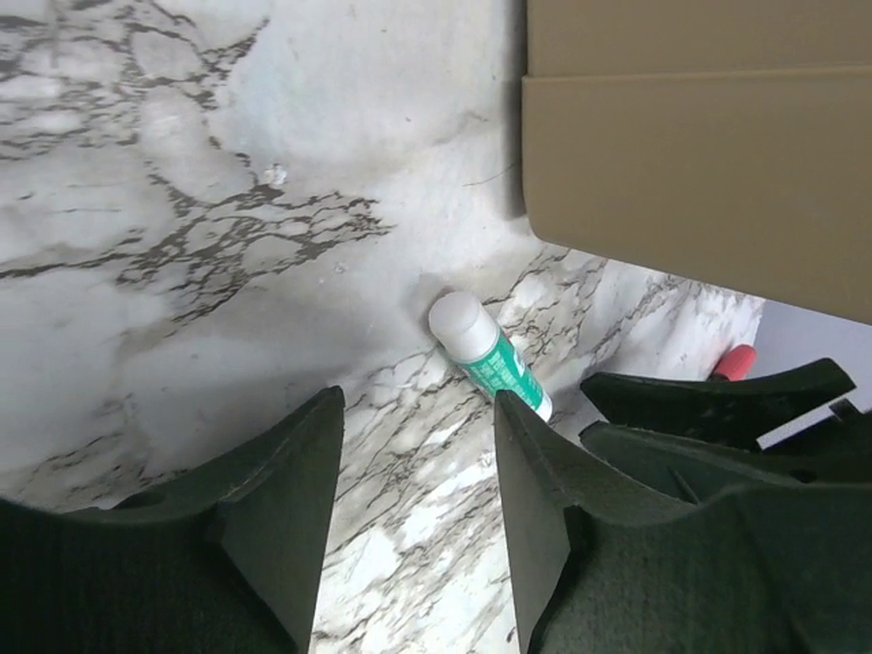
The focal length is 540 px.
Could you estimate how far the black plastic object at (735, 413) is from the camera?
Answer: approx. 260 millimetres
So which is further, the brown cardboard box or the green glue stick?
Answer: the green glue stick
